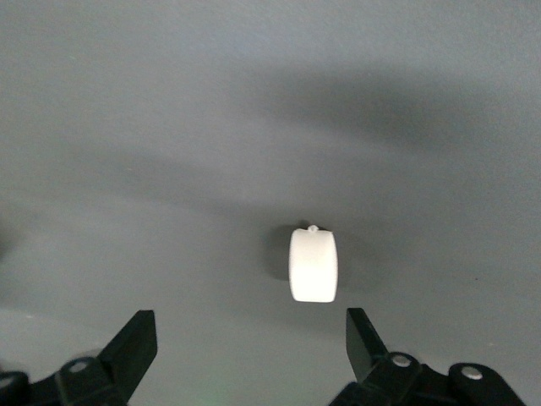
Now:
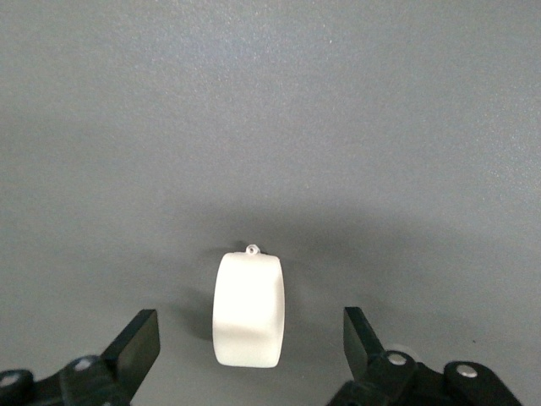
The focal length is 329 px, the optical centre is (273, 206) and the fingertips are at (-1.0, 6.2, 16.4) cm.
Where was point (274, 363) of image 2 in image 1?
[332, 298]
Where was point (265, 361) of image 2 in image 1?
[325, 298]
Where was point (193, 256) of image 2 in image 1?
[271, 232]
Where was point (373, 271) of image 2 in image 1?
[408, 229]
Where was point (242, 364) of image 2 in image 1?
[311, 300]
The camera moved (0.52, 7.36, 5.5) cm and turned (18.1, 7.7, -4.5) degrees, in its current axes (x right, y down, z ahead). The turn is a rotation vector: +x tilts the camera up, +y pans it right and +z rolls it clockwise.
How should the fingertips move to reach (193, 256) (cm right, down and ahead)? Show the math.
Match in image 1: (271, 232)
Lens distortion: small
With the camera's turn undone = (271, 232) rotated by (-18.1, -7.7, 4.5) degrees = (218, 342)
Shift in y = 342 - 256 = 86 px
Pixels from centre = 342 - 206 = 136 px
Depth = (focal length * move down - pixels from centre * move ahead) / shift = (329 * 7.36 - 136 * 5.5) / 86 = (2421.44 - 748) / 86 = 1673.44 / 86 = 19.5 cm
Right of the camera = (x - centre x) * depth / focal length = (193 - 273) * 19.5 / 329 = -4.7 cm
Down from the camera = (y - centre y) * depth / focal length = (256 - 206) * 19.5 / 329 = 3.0 cm
From the fingertips = (right, down, depth) - fingertips = (-4.7, 3.0, 19.5) - (-1.0, 6.2, 16.4) = (-3.7, -3.2, 3.1) cm
Between the fingers? no
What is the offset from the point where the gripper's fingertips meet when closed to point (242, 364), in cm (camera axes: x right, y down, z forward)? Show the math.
Match in image 1: (311, 300)
Lens distortion: small
With the camera's turn undone = (311, 300) rotated by (-18.1, -7.7, 4.5) degrees = (256, 429)
Shift in y = 429 - 364 = 65 px
Pixels from centre = 429 - 206 = 223 px
Depth = (focal length * move down - pixels from centre * move ahead) / shift = (329 * 7.36 - 223 * 5.5) / 65 = (2421.44 - 1226.5) / 65 = 1194.94 / 65 = 18.4 cm
Right of the camera = (x - centre x) * depth / focal length = (242 - 273) * 18.4 / 329 = -1.7 cm
Down from the camera = (y - centre y) * depth / focal length = (364 - 206) * 18.4 / 329 = 8.8 cm
From the fingertips = (right, down, depth) - fingertips = (-1.7, 8.8, 18.4) - (-1.0, 6.2, 16.4) = (-0.7, 2.6, 2.0) cm
Between the fingers? no
